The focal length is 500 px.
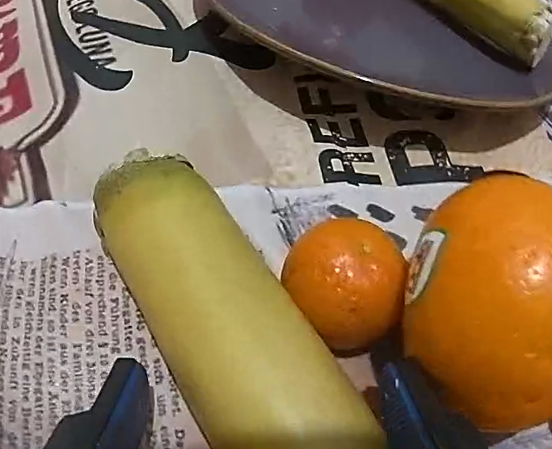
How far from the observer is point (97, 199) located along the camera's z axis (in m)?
0.143

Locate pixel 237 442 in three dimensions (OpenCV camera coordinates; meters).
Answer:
(-0.009, 0.048, 0.103)

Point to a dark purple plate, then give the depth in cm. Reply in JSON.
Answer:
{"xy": [330, 27], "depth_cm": 22.5}

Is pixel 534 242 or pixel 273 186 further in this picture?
pixel 273 186

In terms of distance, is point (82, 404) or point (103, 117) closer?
point (82, 404)

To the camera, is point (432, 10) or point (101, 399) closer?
point (101, 399)

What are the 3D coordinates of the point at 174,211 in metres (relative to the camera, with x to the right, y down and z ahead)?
(-0.027, -0.004, 0.132)

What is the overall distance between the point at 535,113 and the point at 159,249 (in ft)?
0.623

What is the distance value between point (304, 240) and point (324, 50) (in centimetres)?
10.9

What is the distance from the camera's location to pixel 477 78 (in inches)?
8.47

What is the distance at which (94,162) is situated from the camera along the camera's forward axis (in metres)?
0.171

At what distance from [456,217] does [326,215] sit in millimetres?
62

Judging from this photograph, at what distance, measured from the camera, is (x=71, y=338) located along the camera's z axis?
5.29 inches

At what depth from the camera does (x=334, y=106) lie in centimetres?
20.3

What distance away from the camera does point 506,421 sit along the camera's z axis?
0.342 ft

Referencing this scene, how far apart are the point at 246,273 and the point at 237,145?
0.231ft

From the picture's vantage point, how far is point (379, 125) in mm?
199

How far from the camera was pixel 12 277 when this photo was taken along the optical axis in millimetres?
143
